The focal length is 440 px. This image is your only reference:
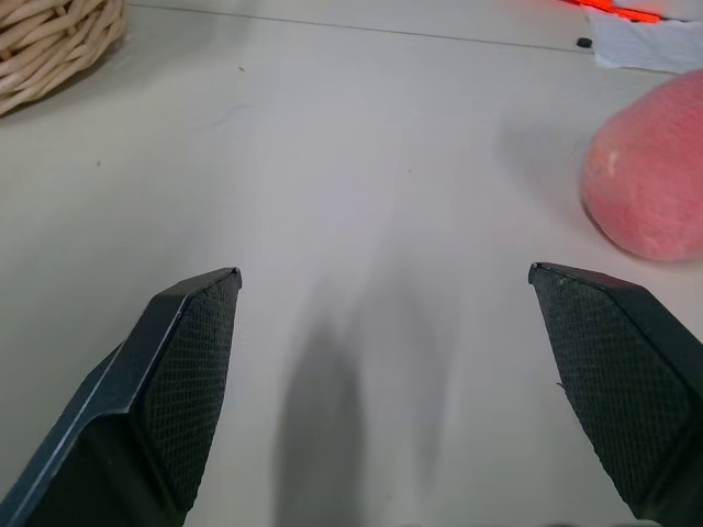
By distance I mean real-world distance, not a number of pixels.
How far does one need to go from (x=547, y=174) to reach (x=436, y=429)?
0.462ft

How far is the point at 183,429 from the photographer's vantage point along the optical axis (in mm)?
68

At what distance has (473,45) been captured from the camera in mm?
306

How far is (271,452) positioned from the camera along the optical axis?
0.12 metres

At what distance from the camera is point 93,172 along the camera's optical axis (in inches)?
7.49

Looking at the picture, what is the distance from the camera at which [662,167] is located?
0.491ft

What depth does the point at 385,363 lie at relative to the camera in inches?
5.40

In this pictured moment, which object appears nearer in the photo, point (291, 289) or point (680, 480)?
point (680, 480)

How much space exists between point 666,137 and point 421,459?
0.14m

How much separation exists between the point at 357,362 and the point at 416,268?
0.05 m

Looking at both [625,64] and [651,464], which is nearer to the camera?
[651,464]

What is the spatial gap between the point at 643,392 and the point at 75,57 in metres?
0.27

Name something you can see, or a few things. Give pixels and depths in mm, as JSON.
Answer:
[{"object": "peach", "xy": [649, 180], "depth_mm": 153}]

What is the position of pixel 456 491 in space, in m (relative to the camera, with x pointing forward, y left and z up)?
(0.112, -0.029, -0.059)

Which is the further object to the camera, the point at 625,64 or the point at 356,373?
the point at 625,64

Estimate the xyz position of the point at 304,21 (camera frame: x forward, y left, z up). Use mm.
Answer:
(302, 29, 170)

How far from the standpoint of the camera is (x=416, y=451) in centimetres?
11.9

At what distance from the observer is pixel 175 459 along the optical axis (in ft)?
0.21
